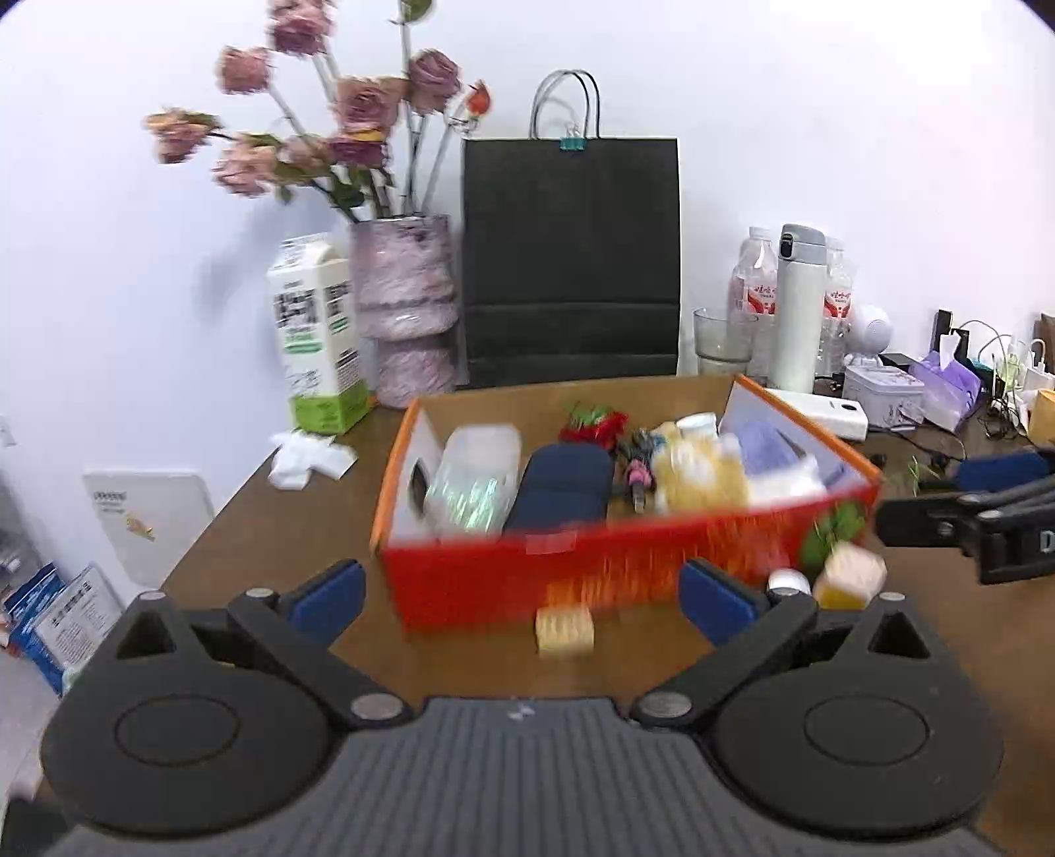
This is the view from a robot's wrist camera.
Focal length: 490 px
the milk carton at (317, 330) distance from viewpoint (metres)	0.495
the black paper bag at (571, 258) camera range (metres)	0.530
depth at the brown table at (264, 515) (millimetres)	400
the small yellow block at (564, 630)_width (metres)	0.033
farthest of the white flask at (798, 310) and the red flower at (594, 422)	white flask
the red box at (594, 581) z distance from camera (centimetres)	26.7
